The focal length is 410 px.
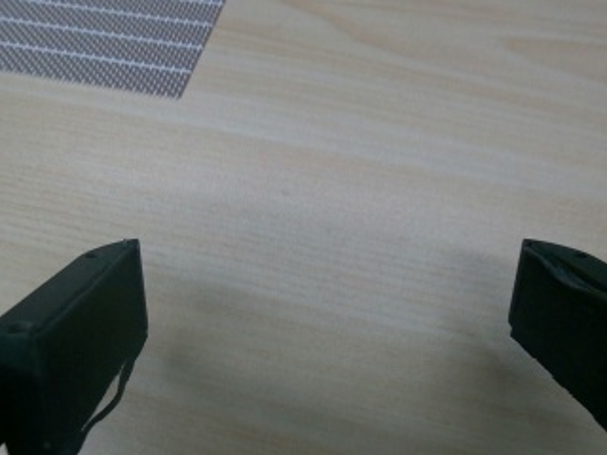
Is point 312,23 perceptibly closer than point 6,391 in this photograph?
No

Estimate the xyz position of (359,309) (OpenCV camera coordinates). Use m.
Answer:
(0.015, 0.022, 0.111)

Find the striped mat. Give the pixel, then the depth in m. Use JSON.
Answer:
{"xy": [69, 38], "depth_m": 0.154}

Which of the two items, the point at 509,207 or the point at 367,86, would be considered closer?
the point at 509,207

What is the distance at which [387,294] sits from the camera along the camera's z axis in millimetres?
113

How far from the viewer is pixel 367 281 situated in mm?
114

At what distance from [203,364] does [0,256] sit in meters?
0.068

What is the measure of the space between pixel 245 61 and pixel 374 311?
3.95 inches

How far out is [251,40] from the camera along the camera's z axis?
155 millimetres

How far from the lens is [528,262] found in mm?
82

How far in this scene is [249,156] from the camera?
132mm

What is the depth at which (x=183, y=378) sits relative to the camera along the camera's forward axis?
0.102 meters

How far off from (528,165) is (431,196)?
34mm

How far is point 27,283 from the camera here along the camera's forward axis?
0.367ft

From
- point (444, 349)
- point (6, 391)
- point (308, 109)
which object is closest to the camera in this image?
point (6, 391)

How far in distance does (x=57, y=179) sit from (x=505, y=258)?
5.38 inches

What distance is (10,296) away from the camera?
110 mm

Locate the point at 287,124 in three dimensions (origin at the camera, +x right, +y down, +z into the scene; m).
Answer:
(-0.005, -0.035, 0.138)
